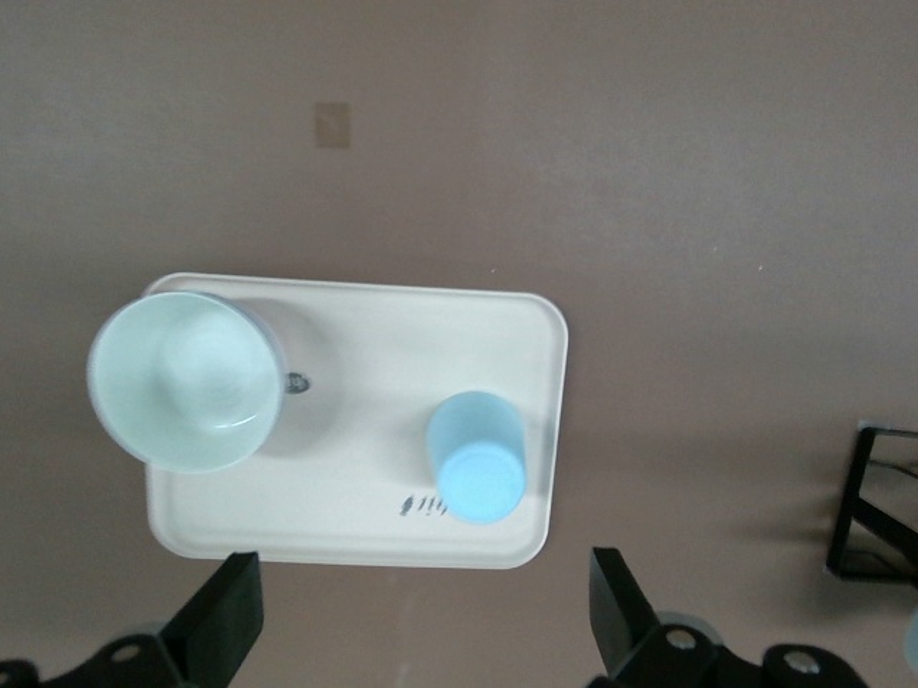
Input: After mirroring the image left-to-right, is the white bowl at (187,369) on the right or left side?
Output: right
Input: With the camera turning leftward, would whatever is at the centre of the current view leave the shot later or earlier than the white bowl at (187,369)?
Output: earlier
